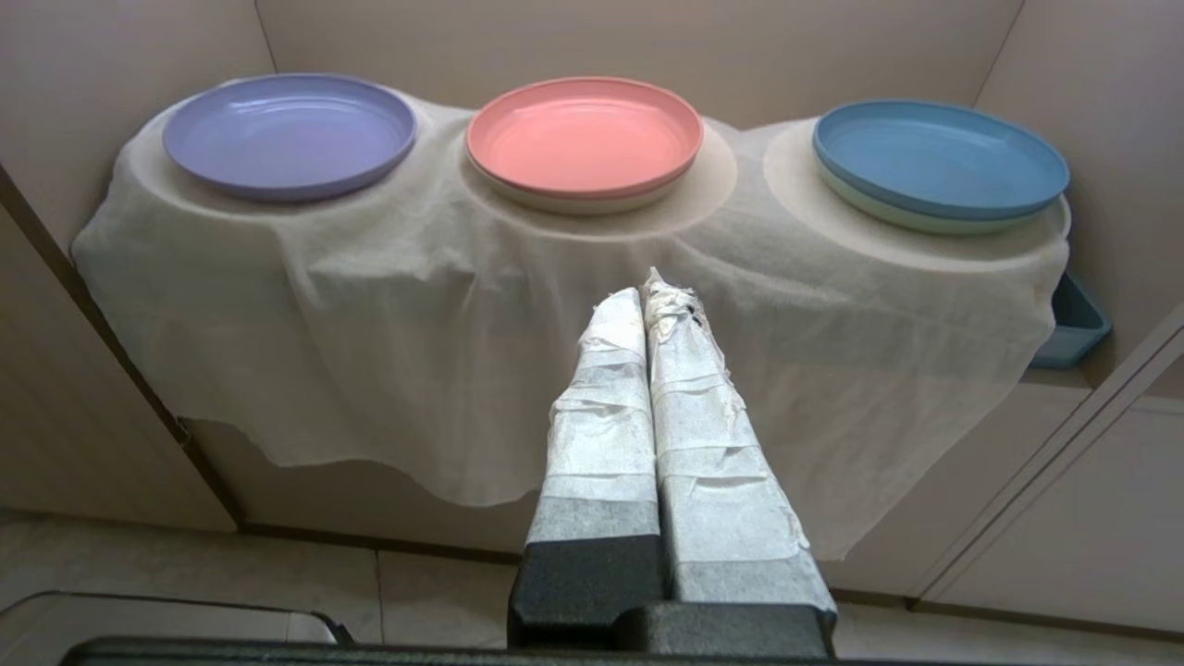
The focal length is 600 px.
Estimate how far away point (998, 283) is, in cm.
44.1
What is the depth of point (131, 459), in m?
0.632
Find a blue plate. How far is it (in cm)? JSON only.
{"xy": [935, 158], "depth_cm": 53.4}
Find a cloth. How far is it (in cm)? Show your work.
Position in the image: (355, 325)
Edges: (84, 228), (1022, 371)
Span in pixels = √((1022 − 84)² + (371 − 228)²) = 949 px
Actual span ≈ 74.2 cm
Depth = focal length × actual span ÷ span in pixels = 600 × 74.2 ÷ 949 = 46.9 cm
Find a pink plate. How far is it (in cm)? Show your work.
Position in the image: (585, 137)
Edges: (467, 137), (702, 137)
Span in pixels = 702 − 467 = 235 px
Actual span ≈ 19.7 cm
Depth = focal length × actual span ÷ span in pixels = 600 × 19.7 ÷ 235 = 50.3 cm
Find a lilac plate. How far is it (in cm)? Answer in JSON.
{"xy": [285, 137], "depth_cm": 52.5}
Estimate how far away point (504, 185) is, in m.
0.457
